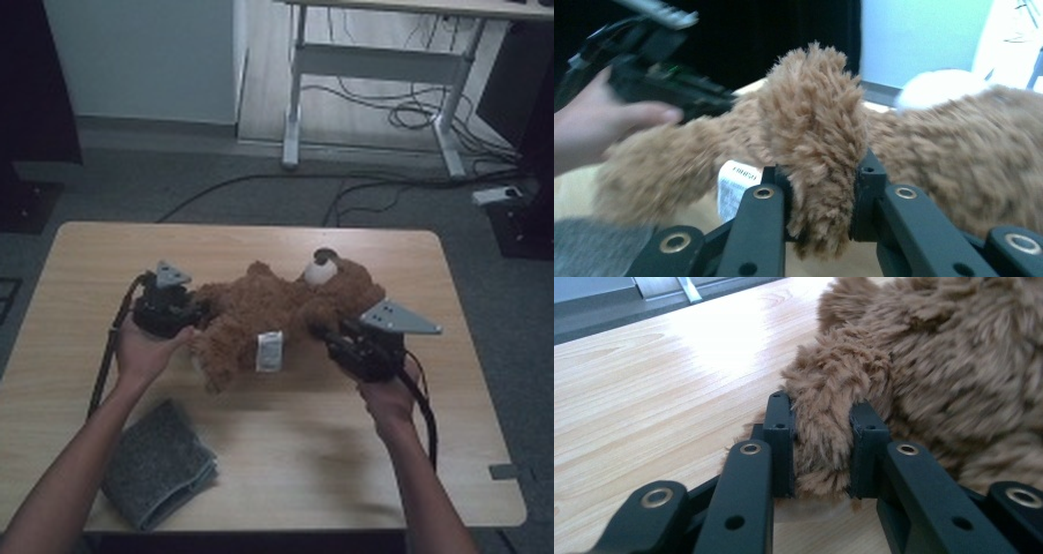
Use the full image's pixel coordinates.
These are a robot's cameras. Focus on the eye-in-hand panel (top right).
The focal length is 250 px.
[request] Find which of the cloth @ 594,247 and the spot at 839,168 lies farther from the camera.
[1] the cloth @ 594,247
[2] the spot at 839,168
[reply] [1]
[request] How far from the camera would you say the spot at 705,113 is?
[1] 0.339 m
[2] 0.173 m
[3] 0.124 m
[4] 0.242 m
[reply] [4]
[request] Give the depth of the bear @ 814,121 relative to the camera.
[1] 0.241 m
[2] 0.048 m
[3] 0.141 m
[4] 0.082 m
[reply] [4]
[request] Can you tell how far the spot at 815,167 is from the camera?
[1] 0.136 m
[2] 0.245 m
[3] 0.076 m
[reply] [3]
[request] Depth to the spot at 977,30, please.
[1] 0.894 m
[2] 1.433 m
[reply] [2]
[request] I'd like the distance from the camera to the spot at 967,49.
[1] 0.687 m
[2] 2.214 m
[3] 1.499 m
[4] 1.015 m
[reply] [3]
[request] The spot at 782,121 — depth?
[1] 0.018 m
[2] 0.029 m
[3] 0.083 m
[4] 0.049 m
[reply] [3]
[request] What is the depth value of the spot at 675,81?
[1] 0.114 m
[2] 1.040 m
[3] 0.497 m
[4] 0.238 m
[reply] [4]
